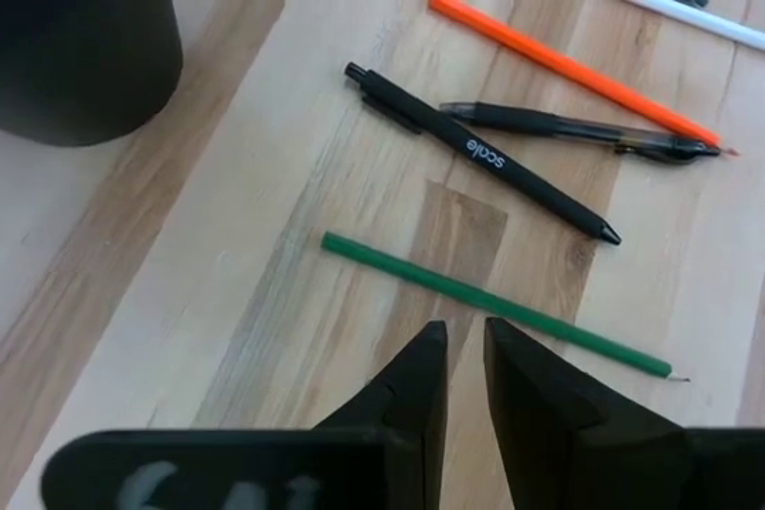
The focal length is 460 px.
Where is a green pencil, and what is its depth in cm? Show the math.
Location: (339, 245)
Endpoints: (324, 239), (672, 372)
Apparent span = √((672 - 324)² + (372 - 239)²) = 373 px
Physical span ≈ 16.4 cm
Depth = focal length × physical span / apparent span = 460 × 16.4 / 373 = 20.2 cm
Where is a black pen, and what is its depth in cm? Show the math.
Location: (386, 97)
Endpoints: (346, 73), (621, 239)
Apparent span = √((621 - 346)² + (239 - 73)²) = 321 px
Physical span ≈ 14.6 cm
Depth = focal length × physical span / apparent span = 460 × 14.6 / 321 = 20.9 cm
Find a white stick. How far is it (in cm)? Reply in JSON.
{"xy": [717, 23], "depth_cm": 24.7}
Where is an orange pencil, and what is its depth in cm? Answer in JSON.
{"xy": [480, 26], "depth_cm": 22.3}
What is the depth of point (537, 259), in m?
0.21
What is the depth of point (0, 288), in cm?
17.0
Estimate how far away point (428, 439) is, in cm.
6.2
